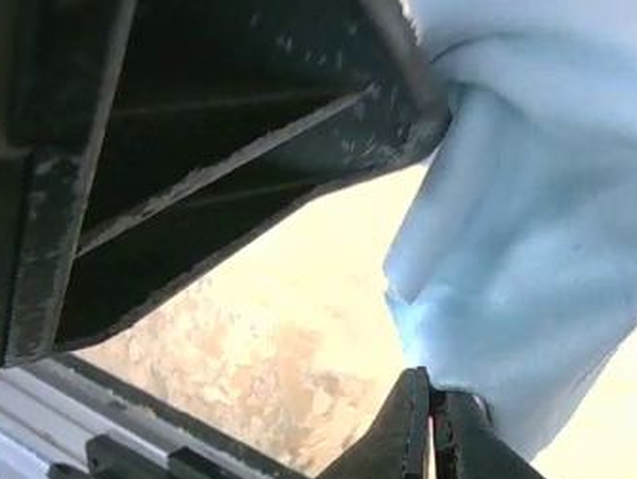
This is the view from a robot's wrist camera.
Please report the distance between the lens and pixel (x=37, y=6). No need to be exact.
4 centimeters.
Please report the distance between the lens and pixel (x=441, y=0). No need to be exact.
12 centimeters.
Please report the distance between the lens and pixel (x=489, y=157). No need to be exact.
13 centimeters.
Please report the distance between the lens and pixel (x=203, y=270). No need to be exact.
11 centimeters.
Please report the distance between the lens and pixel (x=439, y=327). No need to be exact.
14 centimeters.
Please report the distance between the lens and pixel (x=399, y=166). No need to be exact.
14 centimeters.
